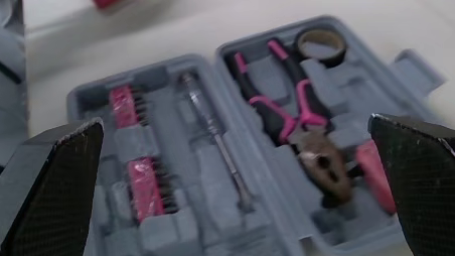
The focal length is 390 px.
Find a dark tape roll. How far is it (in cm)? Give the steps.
Pixel: (329, 38)
Opposite edges: (298, 35), (344, 54)
Apparent span = √((344 - 298)² + (54 - 35)²) = 50 px
True span ≈ 4.3 cm
Depth = focal length × true span / apparent span = 390 × 4.3 / 50 = 33.5 cm
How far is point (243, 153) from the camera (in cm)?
26.9
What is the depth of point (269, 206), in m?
0.240
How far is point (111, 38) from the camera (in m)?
0.399
